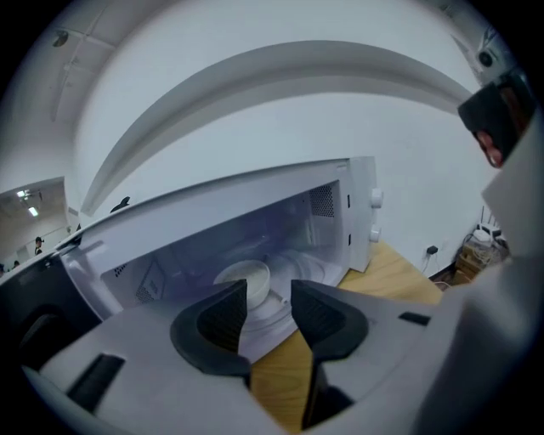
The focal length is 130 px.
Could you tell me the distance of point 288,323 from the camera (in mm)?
165

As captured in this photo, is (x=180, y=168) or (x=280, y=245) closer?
(x=280, y=245)

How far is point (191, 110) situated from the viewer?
0.484 m

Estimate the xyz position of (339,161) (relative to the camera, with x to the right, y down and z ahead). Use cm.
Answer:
(10.6, -8.8, 17.8)

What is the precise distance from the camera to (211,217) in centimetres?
8.6

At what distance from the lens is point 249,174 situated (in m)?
0.097

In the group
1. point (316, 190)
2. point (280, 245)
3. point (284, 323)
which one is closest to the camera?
point (284, 323)

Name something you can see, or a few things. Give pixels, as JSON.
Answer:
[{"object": "round white food container", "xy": [246, 276]}]

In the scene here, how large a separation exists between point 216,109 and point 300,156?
467 mm

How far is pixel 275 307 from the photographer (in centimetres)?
19.5

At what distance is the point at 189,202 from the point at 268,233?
0.359 m

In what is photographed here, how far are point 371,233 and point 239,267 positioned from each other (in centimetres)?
27.4

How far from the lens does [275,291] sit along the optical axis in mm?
227

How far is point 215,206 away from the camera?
0.284 feet

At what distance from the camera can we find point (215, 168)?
0.568 meters

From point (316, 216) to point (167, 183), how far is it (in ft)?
2.707

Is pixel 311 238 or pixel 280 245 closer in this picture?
pixel 311 238

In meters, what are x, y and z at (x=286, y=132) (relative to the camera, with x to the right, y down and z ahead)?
(0.060, -0.360, 0.484)
